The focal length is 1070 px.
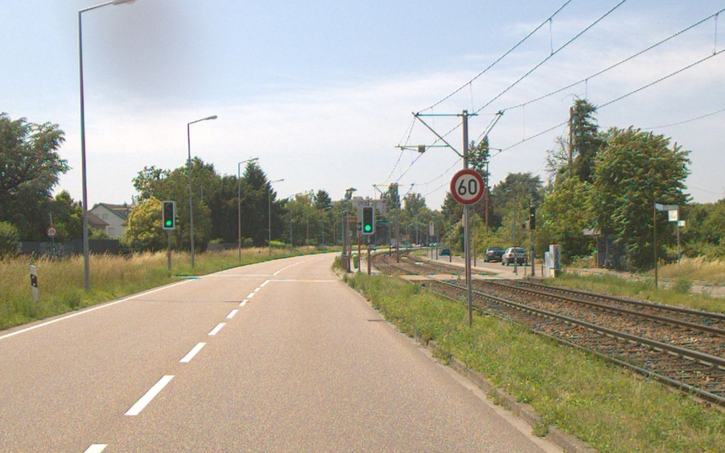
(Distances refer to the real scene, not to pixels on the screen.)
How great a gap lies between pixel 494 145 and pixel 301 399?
1499 inches

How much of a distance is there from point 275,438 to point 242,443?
29cm

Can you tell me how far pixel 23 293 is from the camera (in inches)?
912

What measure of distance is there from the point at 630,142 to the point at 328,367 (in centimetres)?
5194

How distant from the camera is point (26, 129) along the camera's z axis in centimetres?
7673

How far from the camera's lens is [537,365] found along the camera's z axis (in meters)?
11.4

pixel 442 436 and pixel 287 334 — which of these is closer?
pixel 442 436

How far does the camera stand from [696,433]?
26.6ft

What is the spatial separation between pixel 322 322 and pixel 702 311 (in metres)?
10.4

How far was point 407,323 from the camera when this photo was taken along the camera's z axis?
19.2m

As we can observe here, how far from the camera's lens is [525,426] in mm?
8952

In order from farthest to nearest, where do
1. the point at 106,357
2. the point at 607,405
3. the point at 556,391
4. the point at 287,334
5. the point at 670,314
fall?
the point at 670,314 → the point at 287,334 → the point at 106,357 → the point at 556,391 → the point at 607,405

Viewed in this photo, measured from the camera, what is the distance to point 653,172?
202 ft

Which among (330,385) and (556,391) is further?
(330,385)

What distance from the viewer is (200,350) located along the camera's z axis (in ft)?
50.1

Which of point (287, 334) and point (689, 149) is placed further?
point (689, 149)

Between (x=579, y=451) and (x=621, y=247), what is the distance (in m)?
58.7

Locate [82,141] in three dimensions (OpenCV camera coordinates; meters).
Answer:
(-8.37, -2.41, 31.70)

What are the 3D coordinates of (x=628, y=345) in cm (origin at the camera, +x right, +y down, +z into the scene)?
(469, 202, 1897)

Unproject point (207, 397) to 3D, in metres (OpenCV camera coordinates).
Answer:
(-1.52, 1.60, 10.45)

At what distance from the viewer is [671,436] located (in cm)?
791

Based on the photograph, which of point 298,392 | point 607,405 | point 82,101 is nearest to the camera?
point 607,405

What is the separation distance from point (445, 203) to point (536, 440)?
33.9 ft
